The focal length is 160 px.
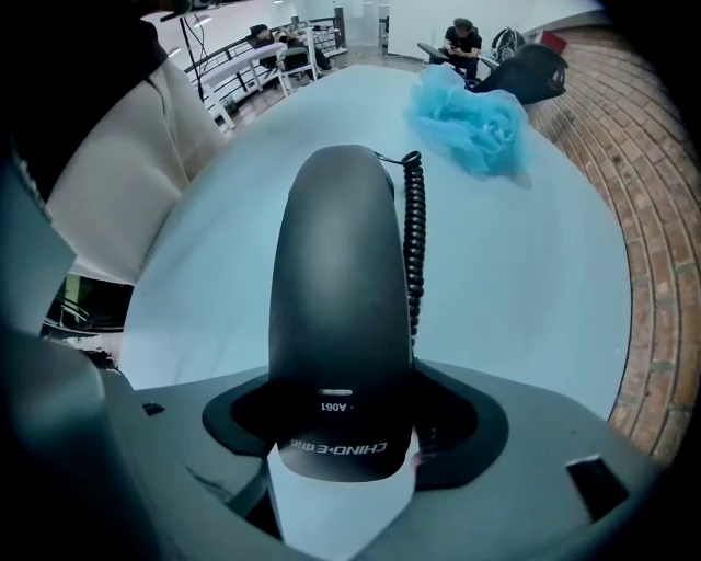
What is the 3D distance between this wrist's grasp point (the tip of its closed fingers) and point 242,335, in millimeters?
73

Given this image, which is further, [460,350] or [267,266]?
[267,266]

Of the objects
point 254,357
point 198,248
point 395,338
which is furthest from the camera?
point 198,248

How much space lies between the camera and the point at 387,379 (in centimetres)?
7.8

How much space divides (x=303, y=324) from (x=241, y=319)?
2.49 inches

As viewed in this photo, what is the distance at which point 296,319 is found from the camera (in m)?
0.084

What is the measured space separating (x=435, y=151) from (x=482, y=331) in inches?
6.56

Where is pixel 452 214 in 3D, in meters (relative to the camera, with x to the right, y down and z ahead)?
(0.081, -0.052, 0.114)

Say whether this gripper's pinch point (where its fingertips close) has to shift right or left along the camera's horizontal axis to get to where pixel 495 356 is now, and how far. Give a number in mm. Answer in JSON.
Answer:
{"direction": "right", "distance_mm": 111}

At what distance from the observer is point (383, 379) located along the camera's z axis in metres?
0.078

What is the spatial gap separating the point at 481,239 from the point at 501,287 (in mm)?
40

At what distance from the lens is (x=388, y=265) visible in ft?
0.293

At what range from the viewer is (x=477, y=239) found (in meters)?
0.108

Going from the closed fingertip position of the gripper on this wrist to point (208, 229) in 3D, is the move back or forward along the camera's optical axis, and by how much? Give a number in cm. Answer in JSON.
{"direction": "forward", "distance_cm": 2.4}

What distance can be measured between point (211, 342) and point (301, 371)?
9.2 cm

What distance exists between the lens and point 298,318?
84 millimetres

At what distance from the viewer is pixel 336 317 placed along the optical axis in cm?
8.4

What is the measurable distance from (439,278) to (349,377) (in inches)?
3.30

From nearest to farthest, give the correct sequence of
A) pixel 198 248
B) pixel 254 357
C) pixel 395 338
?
pixel 395 338
pixel 254 357
pixel 198 248

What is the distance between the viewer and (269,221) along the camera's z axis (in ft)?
0.409

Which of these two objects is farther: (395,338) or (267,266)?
(267,266)

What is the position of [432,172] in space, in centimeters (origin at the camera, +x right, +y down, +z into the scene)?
(7.3, -9.6, 12.4)

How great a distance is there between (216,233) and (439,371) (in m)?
0.207

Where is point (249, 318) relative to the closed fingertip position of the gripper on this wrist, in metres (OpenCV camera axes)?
(-0.067, -0.025, 0.003)

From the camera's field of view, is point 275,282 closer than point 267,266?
Yes

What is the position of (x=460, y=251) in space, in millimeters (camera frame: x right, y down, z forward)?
(81, -21, 108)

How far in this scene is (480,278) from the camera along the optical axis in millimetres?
102
